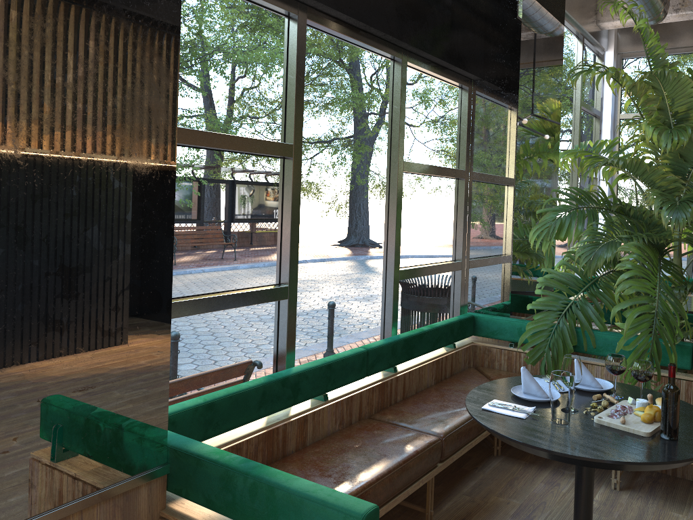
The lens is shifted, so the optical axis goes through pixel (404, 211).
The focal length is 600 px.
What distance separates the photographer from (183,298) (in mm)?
2487

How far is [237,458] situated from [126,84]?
1.19m

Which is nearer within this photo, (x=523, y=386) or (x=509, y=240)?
(x=523, y=386)

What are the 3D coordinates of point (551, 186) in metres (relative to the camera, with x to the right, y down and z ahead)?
(1.27, -0.22, 5.18)

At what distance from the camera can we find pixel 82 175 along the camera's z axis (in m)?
1.68

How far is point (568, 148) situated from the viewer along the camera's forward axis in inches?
277

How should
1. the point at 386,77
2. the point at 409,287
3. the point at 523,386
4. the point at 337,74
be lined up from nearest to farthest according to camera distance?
the point at 523,386 → the point at 337,74 → the point at 386,77 → the point at 409,287

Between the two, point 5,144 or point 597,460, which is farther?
point 597,460

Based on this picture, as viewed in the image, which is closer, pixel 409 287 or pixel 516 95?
pixel 409 287

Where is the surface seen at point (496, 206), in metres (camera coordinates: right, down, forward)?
(0.70, -0.04, 4.54)

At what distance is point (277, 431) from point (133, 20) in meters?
1.86

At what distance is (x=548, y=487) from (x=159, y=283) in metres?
2.73

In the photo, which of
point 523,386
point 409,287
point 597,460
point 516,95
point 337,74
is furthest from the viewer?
point 516,95

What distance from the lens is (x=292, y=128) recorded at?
297cm

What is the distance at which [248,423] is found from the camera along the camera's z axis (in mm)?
2588

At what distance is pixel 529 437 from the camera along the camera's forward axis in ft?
7.78

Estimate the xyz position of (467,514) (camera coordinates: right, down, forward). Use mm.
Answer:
(347, 1622, 3225)

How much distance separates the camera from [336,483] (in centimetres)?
252

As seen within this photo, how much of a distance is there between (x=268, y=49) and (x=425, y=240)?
1860mm

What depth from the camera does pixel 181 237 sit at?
2.50m

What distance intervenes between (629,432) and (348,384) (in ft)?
4.66

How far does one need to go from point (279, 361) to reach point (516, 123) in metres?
2.49

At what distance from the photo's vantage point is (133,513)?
1.86m
